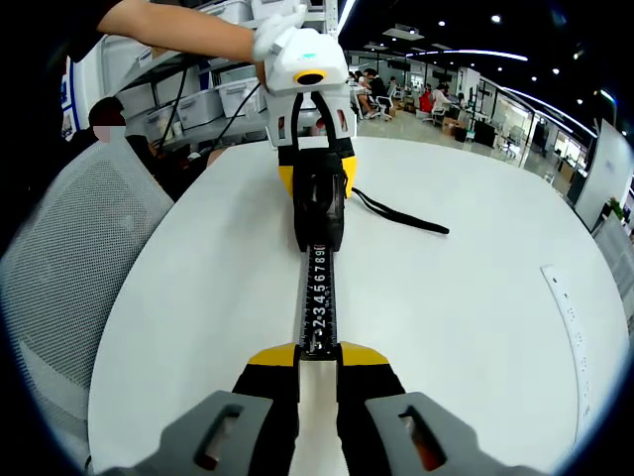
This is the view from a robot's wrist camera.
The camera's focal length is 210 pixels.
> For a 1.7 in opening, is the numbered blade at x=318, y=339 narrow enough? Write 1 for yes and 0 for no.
1
